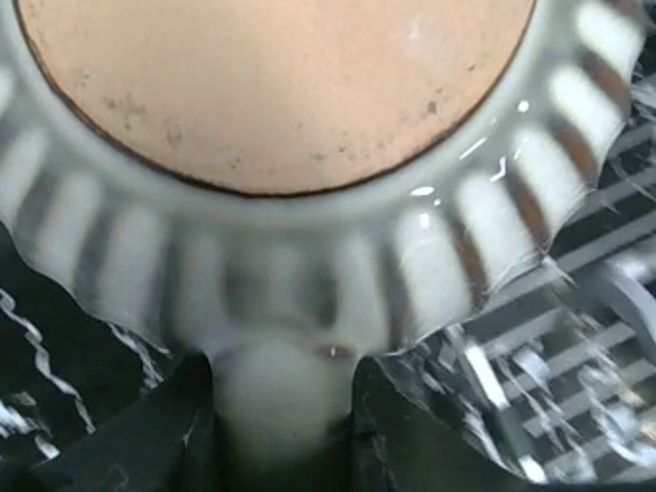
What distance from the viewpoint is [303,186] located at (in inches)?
3.22

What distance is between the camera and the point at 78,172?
0.281 ft

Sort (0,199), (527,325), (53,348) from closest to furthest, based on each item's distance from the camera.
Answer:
(0,199), (53,348), (527,325)

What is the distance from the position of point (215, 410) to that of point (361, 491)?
0.025m

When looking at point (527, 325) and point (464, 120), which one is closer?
point (464, 120)

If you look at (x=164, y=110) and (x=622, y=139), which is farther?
(x=622, y=139)

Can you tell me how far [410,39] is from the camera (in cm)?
8.3

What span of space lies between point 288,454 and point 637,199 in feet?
1.418

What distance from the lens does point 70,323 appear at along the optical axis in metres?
0.423

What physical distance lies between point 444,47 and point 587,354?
1.344 feet

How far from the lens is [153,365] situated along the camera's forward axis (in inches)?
16.75

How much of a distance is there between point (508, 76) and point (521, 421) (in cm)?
39.1

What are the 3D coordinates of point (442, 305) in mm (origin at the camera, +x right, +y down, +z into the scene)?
(14, 7, 94)

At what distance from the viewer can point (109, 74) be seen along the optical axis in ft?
0.269

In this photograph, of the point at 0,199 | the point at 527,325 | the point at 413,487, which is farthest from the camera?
the point at 527,325

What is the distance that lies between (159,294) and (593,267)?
418 millimetres

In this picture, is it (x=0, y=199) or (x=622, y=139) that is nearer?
(x=0, y=199)

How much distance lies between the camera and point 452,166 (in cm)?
8.5

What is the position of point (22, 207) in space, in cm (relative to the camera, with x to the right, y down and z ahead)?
(-3.9, -0.5, 9.4)

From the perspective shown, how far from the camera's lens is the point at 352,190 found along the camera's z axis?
3.25 inches

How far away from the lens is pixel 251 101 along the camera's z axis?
8.1cm

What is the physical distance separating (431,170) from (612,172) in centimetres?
43.1

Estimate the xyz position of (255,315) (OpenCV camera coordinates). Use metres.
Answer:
(-0.009, 0.008, 0.089)
